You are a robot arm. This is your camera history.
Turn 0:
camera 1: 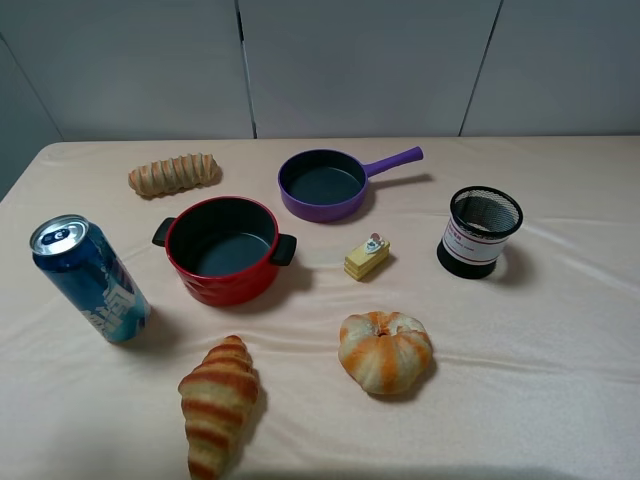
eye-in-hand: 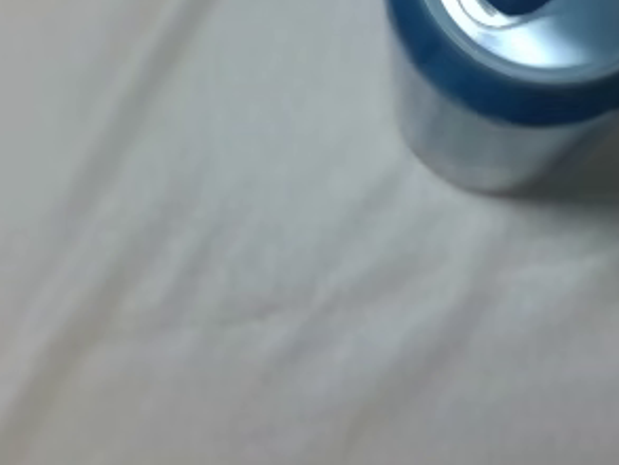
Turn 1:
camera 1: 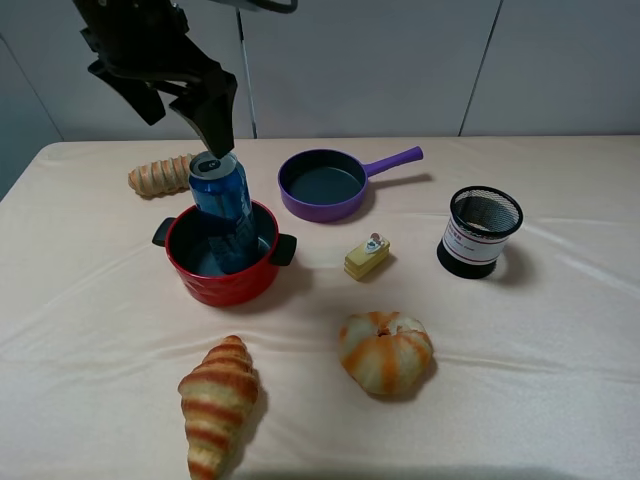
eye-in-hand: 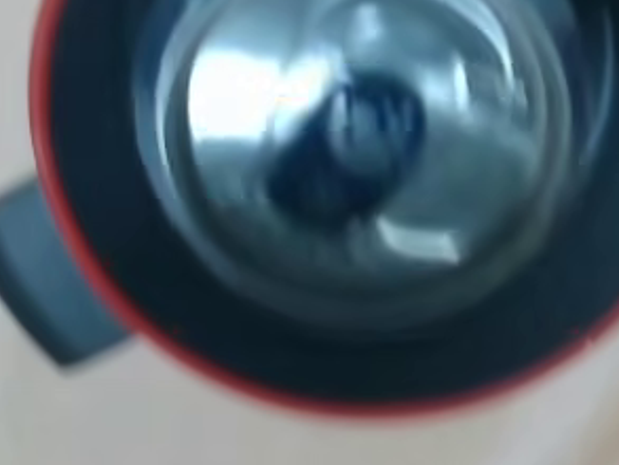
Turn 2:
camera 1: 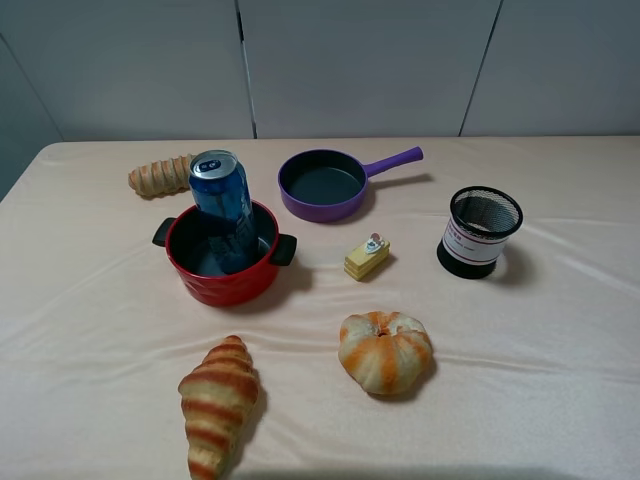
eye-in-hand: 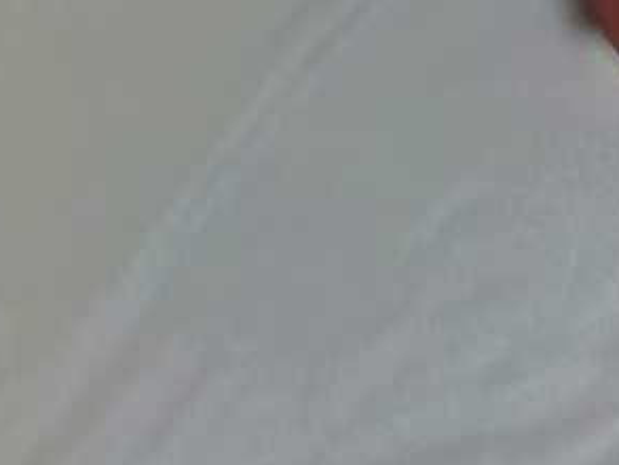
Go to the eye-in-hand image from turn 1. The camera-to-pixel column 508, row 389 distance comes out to 29.5 cm.
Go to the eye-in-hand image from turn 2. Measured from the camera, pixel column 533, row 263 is 40.1 cm away.
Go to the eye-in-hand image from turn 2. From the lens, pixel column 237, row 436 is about 38.3 cm away.
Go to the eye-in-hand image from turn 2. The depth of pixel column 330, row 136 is 43.1 cm.
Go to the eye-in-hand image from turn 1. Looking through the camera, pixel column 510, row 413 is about 36.5 cm away.
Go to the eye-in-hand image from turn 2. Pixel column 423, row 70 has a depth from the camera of 44.0 cm.
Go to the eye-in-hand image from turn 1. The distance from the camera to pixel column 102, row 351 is 30.3 cm.
